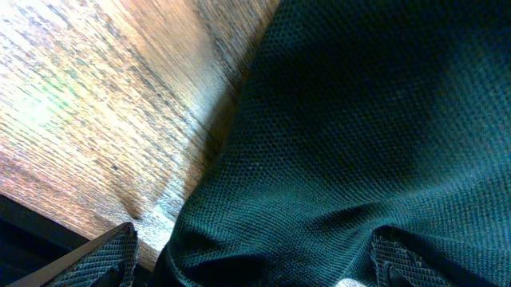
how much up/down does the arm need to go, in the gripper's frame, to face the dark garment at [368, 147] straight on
Up by 4.6 cm
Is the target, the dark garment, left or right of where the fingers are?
Right
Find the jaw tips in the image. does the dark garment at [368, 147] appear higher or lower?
Higher
